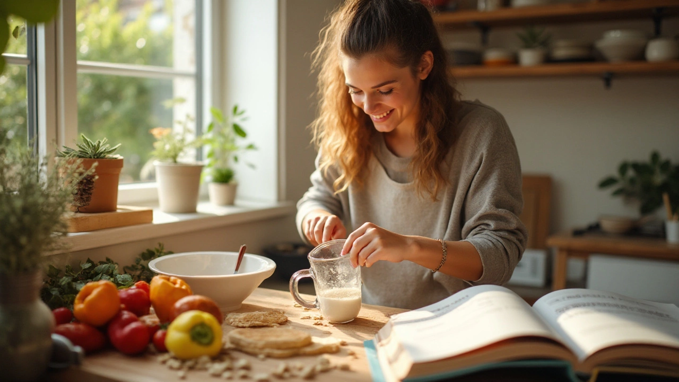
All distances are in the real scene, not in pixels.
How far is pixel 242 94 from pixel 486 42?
4.76 feet

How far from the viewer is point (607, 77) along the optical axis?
2566 mm

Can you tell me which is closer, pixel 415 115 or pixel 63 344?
pixel 63 344

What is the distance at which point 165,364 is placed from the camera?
0.88 metres

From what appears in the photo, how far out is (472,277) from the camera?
1.28 m

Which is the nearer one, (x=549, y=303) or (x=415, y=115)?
(x=549, y=303)

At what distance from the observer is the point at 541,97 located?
2844 millimetres

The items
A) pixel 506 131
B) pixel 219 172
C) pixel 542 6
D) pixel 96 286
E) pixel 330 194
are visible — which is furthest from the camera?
pixel 542 6

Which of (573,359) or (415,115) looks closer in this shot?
(573,359)

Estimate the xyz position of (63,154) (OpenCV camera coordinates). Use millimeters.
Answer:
(-632, -85, 1240)

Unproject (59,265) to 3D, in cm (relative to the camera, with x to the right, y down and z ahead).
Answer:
(-64, 17, 123)

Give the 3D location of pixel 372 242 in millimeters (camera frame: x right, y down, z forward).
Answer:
(66, 104, 1096)

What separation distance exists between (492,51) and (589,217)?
99 centimetres

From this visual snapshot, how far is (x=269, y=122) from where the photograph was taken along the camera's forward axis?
2186mm

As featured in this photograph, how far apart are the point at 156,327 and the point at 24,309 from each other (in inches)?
8.8

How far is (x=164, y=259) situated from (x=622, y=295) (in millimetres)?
988

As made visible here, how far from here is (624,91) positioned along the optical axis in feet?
8.86

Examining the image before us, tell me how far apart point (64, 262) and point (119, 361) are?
439 millimetres

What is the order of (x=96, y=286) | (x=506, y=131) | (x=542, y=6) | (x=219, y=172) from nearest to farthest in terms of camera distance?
(x=96, y=286) → (x=506, y=131) → (x=219, y=172) → (x=542, y=6)

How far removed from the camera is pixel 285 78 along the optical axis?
85.8 inches

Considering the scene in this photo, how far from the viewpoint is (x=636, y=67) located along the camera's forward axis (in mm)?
2408

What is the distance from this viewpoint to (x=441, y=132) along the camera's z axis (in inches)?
57.7

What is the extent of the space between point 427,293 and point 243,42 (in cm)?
131
